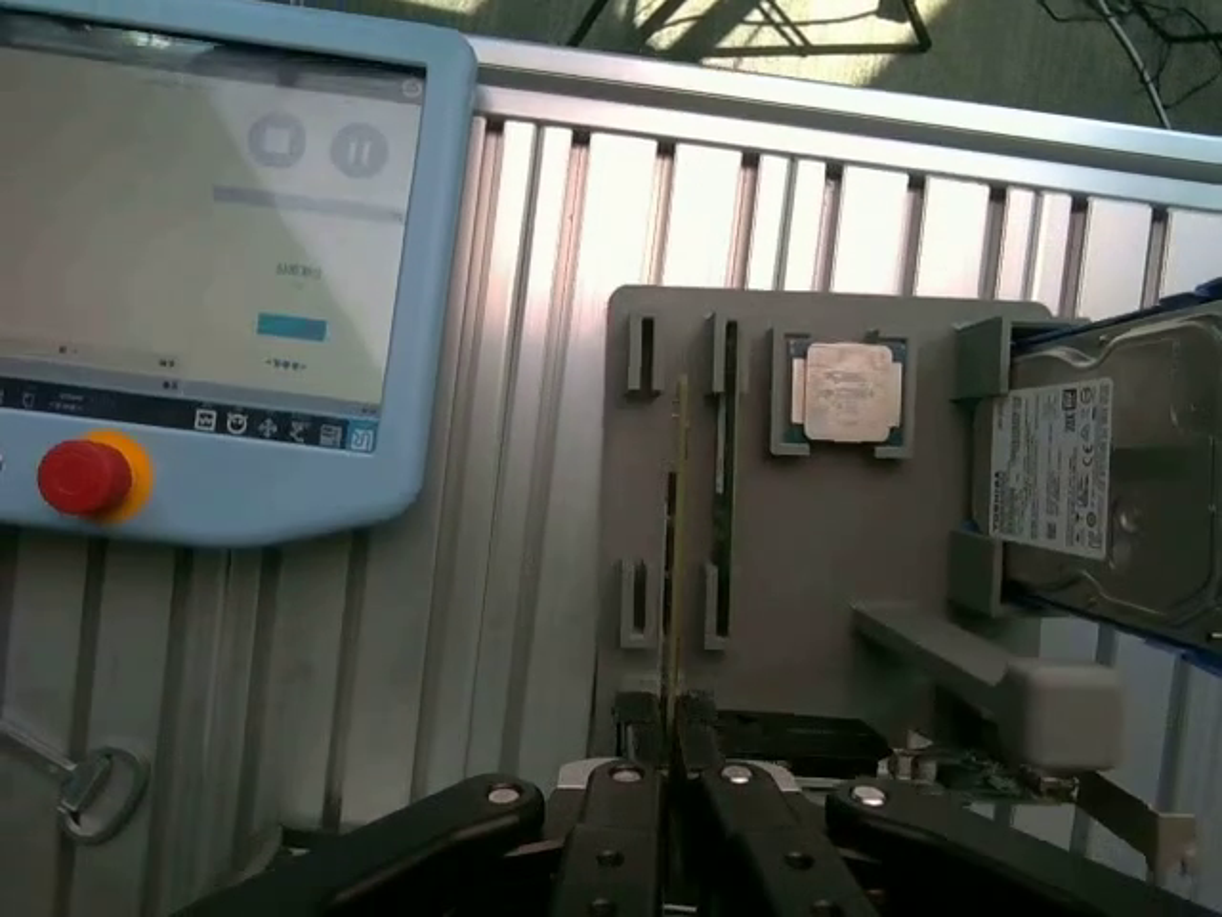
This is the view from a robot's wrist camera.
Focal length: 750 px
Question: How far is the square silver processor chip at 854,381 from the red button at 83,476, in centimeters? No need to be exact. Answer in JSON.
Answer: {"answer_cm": 31}

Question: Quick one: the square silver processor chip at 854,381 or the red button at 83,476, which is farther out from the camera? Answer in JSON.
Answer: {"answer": "square silver processor chip"}

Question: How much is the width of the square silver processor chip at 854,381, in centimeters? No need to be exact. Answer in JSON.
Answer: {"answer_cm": 4}

